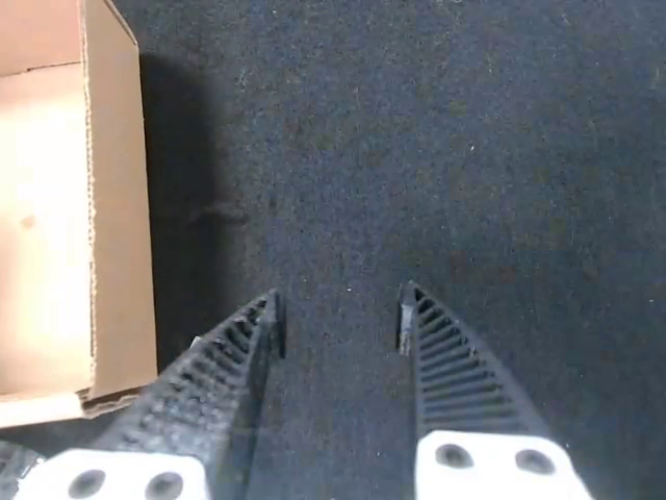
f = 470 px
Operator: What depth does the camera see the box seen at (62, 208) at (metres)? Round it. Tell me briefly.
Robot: Relative to the camera, the box seen at (62, 208) sits at a depth of 0.20m.
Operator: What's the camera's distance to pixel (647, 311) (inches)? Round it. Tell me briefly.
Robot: The camera sees pixel (647, 311) at a depth of 7in.
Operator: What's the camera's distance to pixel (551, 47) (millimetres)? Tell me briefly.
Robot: From the viewpoint of this photo, pixel (551, 47) is 197mm away.
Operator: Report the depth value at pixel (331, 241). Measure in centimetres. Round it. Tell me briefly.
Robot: Pixel (331, 241) has a depth from the camera of 19cm.
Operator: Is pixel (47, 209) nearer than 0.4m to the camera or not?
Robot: Yes
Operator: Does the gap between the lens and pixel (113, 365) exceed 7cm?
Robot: Yes
